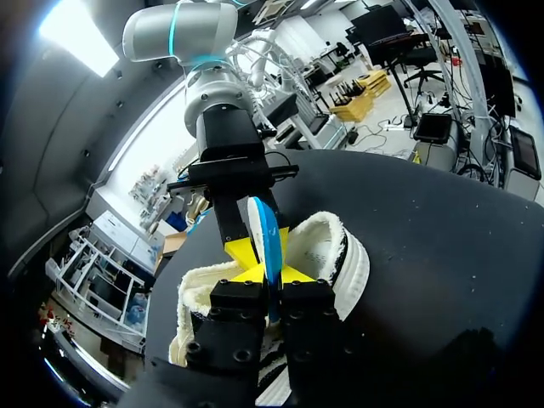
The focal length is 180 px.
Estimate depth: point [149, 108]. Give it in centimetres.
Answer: 310.0 centimetres
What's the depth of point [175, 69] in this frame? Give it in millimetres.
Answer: 2987 millimetres
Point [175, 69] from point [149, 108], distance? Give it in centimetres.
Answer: 114.3 centimetres
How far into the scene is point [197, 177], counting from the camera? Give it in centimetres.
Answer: 14.9 centimetres
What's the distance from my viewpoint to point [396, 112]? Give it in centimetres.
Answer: 140.0 centimetres
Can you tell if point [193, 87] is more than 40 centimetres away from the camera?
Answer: no
